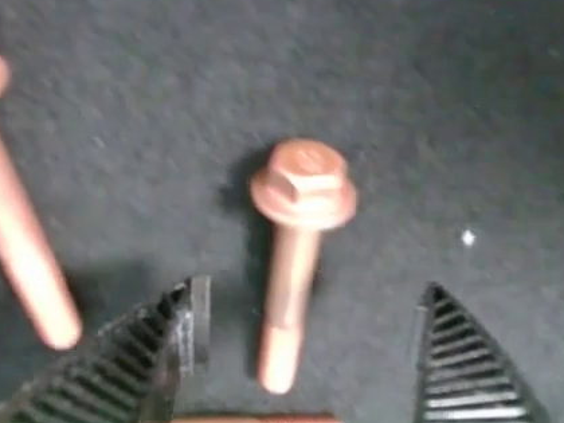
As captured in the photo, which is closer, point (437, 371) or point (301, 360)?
point (437, 371)

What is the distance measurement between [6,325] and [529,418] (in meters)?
0.111

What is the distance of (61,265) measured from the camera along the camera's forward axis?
0.133 meters

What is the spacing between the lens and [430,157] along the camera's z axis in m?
0.143

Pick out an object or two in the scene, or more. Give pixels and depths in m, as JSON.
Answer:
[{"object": "short bolt", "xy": [294, 259], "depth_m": 0.137}]

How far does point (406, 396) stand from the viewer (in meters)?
0.191

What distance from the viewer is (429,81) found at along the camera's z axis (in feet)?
0.431

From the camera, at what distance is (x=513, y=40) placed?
13.1 centimetres

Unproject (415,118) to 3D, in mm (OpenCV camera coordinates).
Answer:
(30, -21, 136)

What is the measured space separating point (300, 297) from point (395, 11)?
0.068m

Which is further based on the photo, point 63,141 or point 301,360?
point 301,360

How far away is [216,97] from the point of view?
0.397 ft

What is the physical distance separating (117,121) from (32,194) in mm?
23

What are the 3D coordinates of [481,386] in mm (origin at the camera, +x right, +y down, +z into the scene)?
(31, 27, 97)

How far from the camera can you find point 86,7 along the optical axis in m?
0.105

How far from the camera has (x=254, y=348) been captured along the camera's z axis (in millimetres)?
164
